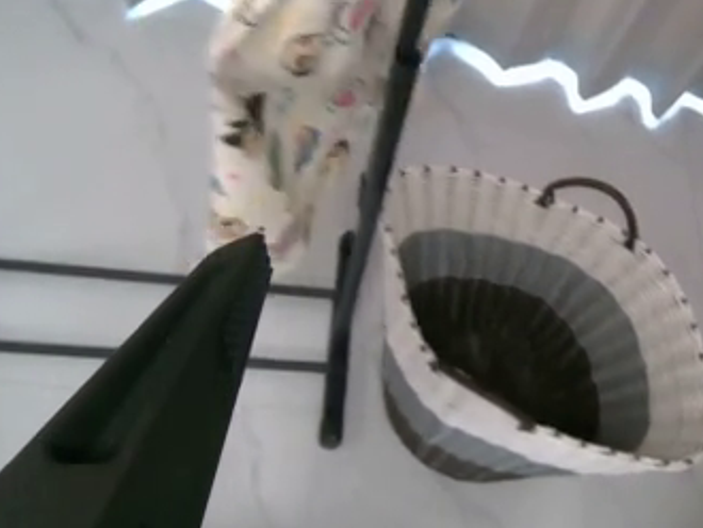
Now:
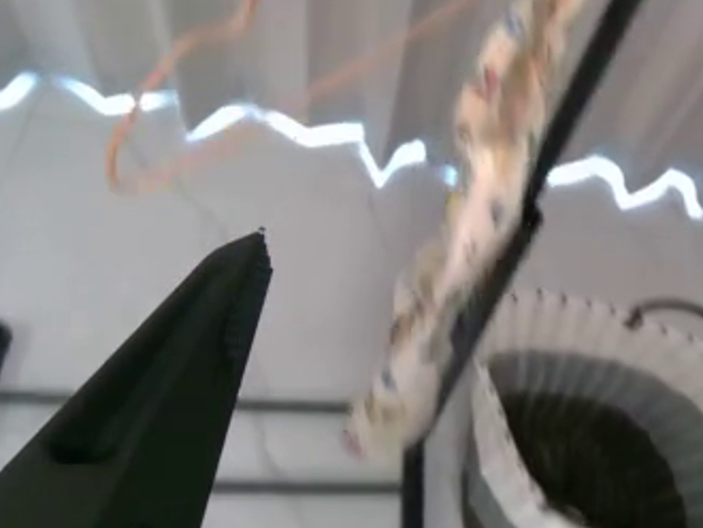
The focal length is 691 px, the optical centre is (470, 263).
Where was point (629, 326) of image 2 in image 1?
[541, 205]
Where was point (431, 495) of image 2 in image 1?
[355, 378]
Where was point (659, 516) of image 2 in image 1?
[577, 404]
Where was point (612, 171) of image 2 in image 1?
[567, 75]
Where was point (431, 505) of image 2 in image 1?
[354, 387]
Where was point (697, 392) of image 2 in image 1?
[609, 278]
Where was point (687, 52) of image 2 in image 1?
out of view
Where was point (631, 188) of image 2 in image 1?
[585, 93]
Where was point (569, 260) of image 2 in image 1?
[514, 161]
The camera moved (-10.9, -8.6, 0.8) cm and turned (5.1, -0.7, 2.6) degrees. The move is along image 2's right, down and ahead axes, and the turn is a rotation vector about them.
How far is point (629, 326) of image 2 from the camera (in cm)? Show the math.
Match in image 1: (541, 205)
Lens distortion: small
Corrected for the turn = (541, 205) rotated by (-5.1, 0.7, -2.6) degrees = (548, 263)
Disparity in x = 548 - 629 = -81 px
Pixels from centre = 548 - 470 = 78 px
Depth = (focal length * move right - pixels from centre * move ahead) / disparity = (691 * (-10.9) - 78 * 0.8) / (-81) = (-7531.9 - 62.4) / (-81) = -7594.3 / (-81) = 93.8 cm
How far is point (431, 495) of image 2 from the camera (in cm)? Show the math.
Match in image 1: (355, 378)
Lens distortion: small
Corrected for the turn = (355, 378) rotated by (-5.1, 0.7, -2.6) degrees = (368, 447)
Disparity in x = 368 - 431 = -63 px
Pixels from centre = 368 - 470 = -102 px
Depth = (focal length * move right - pixels from centre * move ahead) / disparity = (691 * (-10.9) - (-102) * 0.8) / (-63) = (-7531.9 - (-81.6)) / (-63) = -7450.3 / (-63) = 118.3 cm
